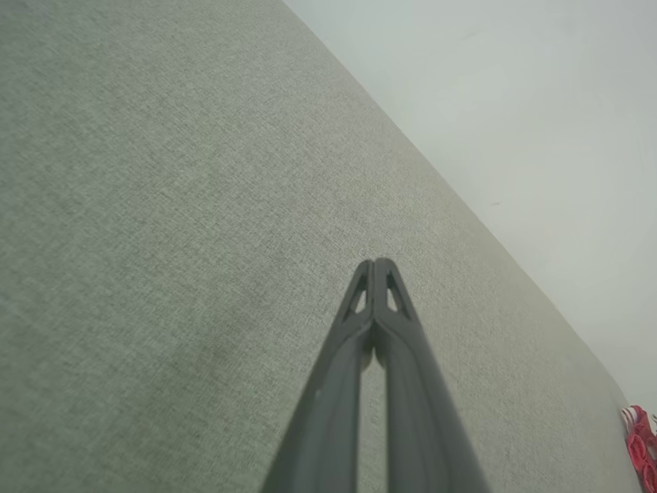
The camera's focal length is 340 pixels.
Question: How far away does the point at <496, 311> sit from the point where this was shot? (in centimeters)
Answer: 30.5 cm

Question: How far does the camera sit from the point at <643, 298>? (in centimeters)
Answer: 63.7 cm

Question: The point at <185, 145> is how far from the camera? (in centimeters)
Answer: 18.4 cm

